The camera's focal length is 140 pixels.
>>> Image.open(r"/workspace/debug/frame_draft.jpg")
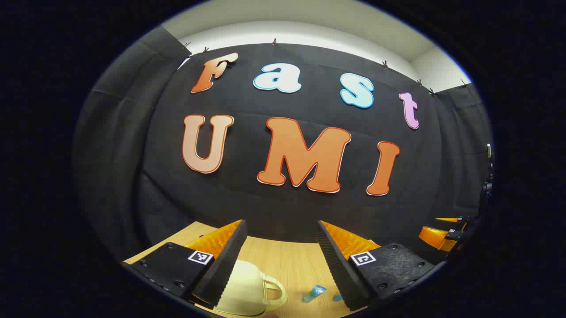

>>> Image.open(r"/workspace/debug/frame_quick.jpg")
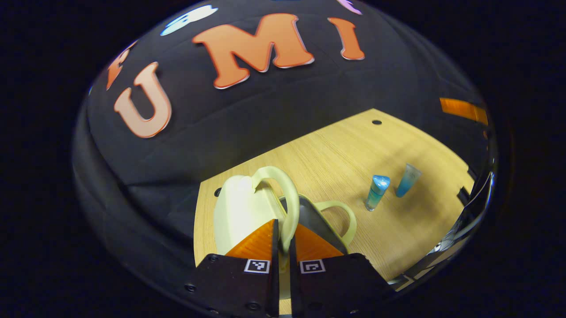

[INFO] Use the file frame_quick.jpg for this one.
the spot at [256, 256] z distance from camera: 2.6 inches
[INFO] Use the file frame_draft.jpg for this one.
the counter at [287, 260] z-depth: 22.1 inches
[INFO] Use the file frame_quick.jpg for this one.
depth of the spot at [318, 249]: 3.0 inches
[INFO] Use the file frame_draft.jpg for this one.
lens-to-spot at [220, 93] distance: 24.5 inches
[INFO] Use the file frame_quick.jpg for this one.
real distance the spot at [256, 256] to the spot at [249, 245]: 0.6 inches
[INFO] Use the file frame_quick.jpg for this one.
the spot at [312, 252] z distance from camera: 2.8 inches
